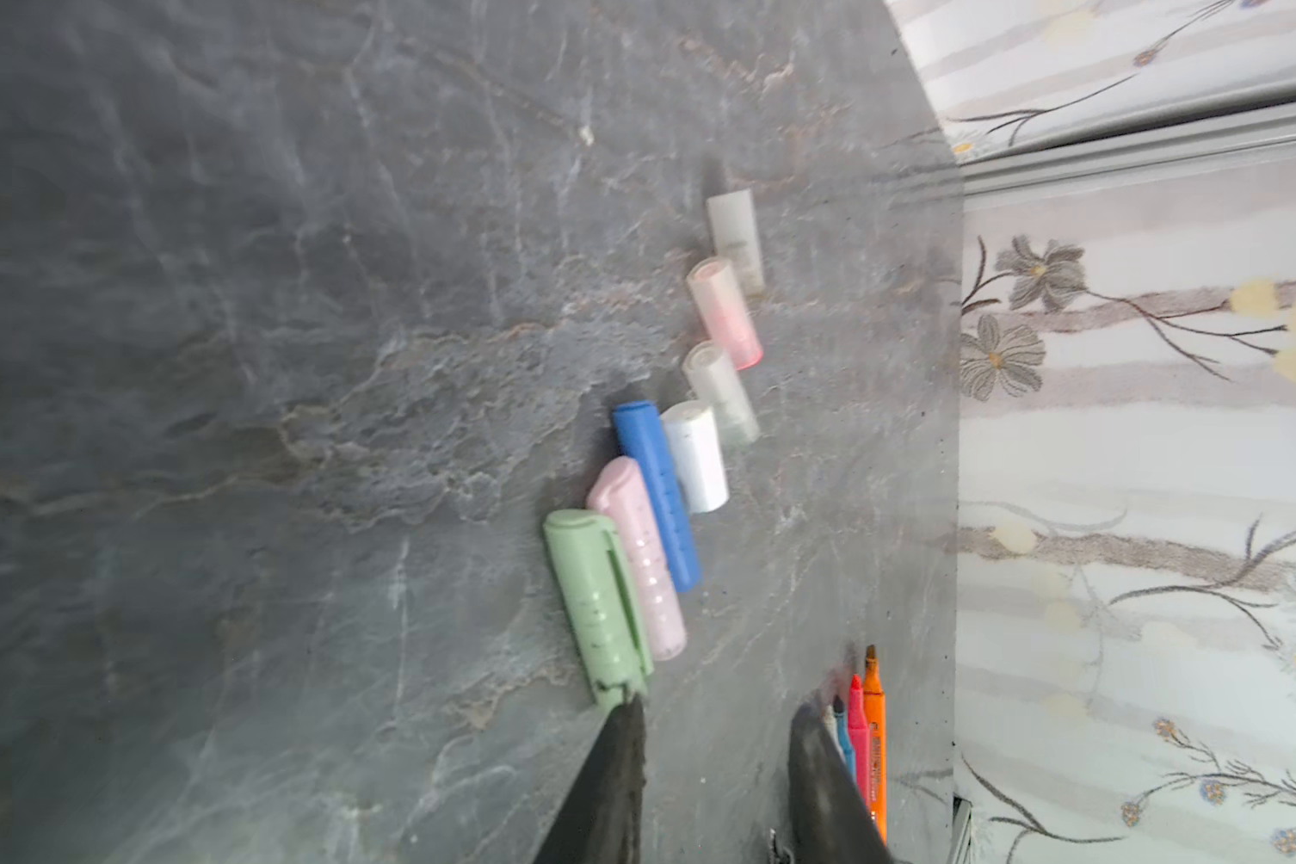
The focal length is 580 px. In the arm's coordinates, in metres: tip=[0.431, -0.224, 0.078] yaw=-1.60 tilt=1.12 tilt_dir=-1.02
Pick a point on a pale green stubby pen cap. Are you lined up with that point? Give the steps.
Pale green stubby pen cap: at (595, 606)
Going straight down, the gripper lands at: (476, 657)
Offset right in the picture ≈ 0.025 m
Offset up in the picture ≈ 0.006 m
Picture right, in the arm's axes = (cos(yaw), sin(yaw)) = (cos(-1.60), sin(-1.60)) = (-0.029, -1.000)
Picture up, in the arm's axes = (-sin(yaw), cos(yaw)) = (1.000, -0.029)
Move = offset right · picture right + offset up · picture up = 0.025 · (-0.029, -1.000) + 0.006 · (1.000, -0.029) = (0.005, -0.025) m
Target = tip + move = (0.431, -0.224) + (0.005, -0.025) = (0.436, -0.249) m
Distance to move = √(0.005² + (-0.025)²) = 0.025 m
Lined up (within 0.02 m)? 0.025 ≥ 0.02, so no
